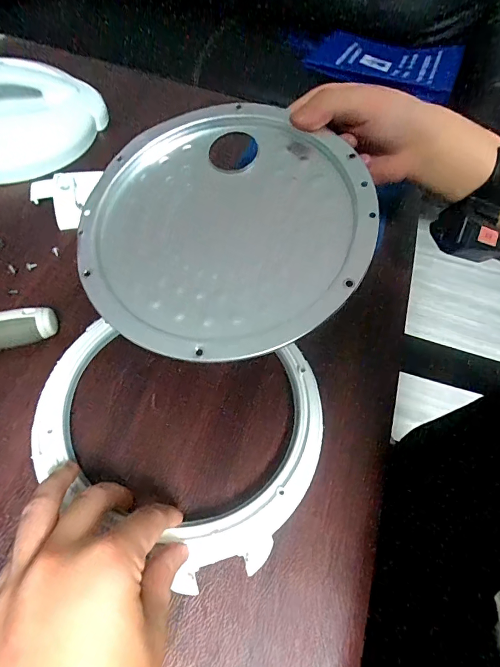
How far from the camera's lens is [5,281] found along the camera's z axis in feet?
1.134

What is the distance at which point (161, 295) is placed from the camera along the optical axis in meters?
0.240

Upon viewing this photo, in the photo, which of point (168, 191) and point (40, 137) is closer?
point (168, 191)

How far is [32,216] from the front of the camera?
0.380 meters

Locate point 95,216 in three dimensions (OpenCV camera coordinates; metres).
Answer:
(-0.102, -0.077, 0.260)

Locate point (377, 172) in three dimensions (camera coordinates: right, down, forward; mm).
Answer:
(98, -124, 304)

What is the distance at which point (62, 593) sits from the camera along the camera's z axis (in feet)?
0.502

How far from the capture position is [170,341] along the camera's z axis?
0.722 feet

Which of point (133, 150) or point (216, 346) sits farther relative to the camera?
point (133, 150)

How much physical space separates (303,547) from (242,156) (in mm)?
259

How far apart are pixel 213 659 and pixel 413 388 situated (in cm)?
35.5

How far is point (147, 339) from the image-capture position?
22.1 cm

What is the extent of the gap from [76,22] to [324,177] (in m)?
0.338

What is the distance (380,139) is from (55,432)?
30.1cm

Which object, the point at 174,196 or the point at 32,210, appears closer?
the point at 174,196

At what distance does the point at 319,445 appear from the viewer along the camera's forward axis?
0.956 feet

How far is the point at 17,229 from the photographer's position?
373 mm

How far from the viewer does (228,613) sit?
0.774 feet

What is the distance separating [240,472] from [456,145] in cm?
29.5

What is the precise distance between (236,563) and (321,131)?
0.281 metres

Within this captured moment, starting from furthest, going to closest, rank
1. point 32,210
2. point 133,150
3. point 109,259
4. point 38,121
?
point 38,121, point 32,210, point 133,150, point 109,259

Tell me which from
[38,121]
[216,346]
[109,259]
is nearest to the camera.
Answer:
[216,346]

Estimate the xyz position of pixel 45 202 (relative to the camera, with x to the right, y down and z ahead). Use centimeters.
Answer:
(-19.7, -12.6, 38.2)
